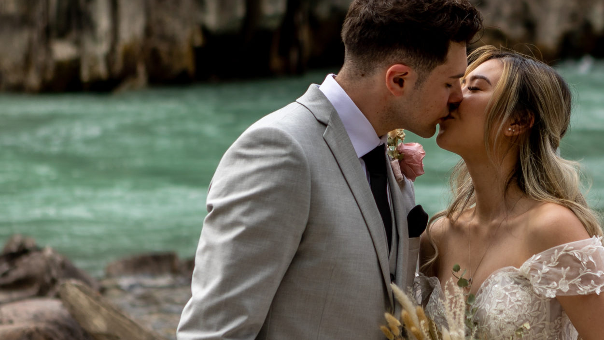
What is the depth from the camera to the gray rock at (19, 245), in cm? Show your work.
Opposite edges: (0, 255), (36, 242)
True size across the line of sight ≈ 33.1 cm
Size in the image = √((36 − 0)² + (255 − 242)²) = 38 px
Focal length ≈ 1020 px
Distance from the camera = focal length × true size ÷ size in the image = 1020 × 33.1 ÷ 38 = 888.5 cm
